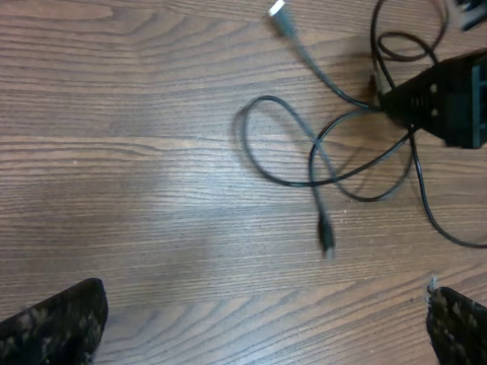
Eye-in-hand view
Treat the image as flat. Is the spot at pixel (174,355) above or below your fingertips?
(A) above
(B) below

(B) below

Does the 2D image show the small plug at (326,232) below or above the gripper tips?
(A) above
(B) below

(A) above

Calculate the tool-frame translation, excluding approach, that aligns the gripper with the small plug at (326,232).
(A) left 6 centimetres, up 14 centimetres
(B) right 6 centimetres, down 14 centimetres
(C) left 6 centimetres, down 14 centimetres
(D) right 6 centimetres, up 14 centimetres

(B) right 6 centimetres, down 14 centimetres

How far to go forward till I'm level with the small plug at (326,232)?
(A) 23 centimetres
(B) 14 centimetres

(A) 23 centimetres

